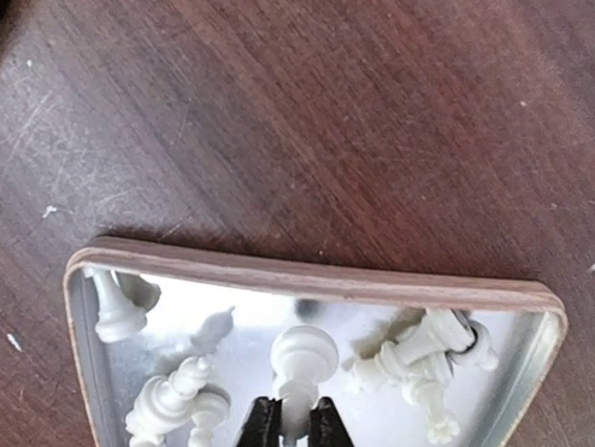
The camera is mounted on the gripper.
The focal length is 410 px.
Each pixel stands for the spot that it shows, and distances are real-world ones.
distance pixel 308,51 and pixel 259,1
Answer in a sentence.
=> I get 0.019 m.
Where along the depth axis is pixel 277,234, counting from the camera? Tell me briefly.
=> 0.121 m.
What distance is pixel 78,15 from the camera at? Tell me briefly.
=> Looks like 0.098 m.
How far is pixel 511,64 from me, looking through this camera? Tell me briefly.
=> 0.103 m, roughly.
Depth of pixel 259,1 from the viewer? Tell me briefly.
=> Somewhere near 0.099 m.
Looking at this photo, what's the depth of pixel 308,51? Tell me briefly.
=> Maybe 0.103 m.
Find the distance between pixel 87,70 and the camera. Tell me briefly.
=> 0.104 m or so.
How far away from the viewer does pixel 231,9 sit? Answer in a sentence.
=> It's roughly 0.099 m from the lens.
